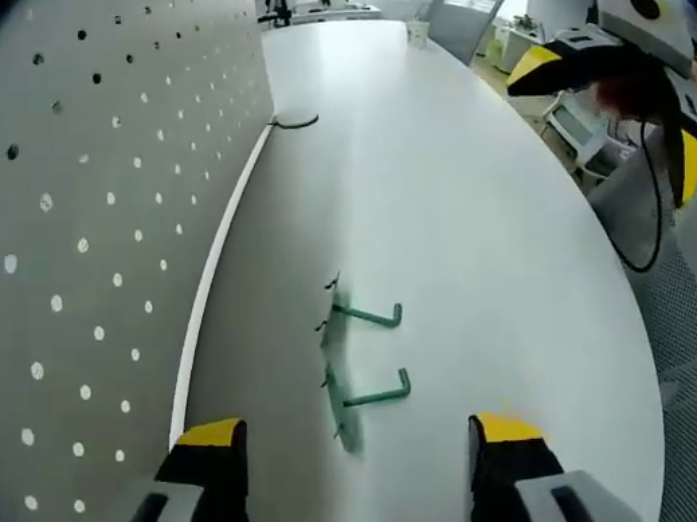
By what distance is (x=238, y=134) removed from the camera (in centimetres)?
22.7

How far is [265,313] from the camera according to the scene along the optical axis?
168 mm

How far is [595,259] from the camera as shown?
18.0cm

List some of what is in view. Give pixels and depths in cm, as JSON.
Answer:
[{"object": "hook", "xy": [337, 396], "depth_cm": 12.6}]

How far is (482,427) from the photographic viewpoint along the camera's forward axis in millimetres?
82

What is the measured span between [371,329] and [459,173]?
0.566 ft

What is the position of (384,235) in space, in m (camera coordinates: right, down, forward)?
(0.025, -0.018, 0.200)

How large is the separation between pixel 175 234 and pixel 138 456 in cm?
12.4

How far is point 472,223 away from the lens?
0.20 m

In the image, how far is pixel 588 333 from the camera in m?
0.14

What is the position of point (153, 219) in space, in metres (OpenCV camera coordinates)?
(-0.103, -0.025, 0.124)

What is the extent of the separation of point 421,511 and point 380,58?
714mm

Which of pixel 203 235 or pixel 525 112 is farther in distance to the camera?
pixel 525 112

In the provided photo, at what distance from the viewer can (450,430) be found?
0.398ft

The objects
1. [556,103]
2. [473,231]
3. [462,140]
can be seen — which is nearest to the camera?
[473,231]

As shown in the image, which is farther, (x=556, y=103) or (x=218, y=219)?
(x=556, y=103)

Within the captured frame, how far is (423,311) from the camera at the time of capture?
0.16 m

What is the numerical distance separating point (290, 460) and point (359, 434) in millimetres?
39
